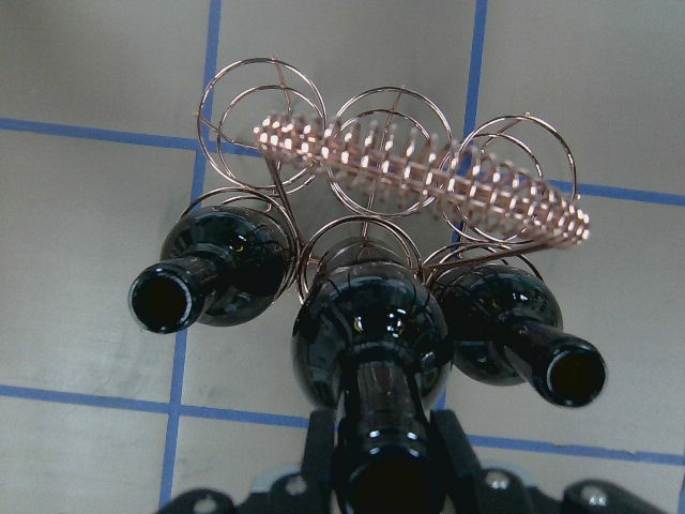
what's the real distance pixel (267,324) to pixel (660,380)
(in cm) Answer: 36.2cm
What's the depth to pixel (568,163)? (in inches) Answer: 17.5in
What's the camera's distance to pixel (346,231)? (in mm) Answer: 437mm
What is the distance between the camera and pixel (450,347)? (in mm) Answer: 218mm
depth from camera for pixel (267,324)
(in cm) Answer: 44.4cm
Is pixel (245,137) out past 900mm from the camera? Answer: No
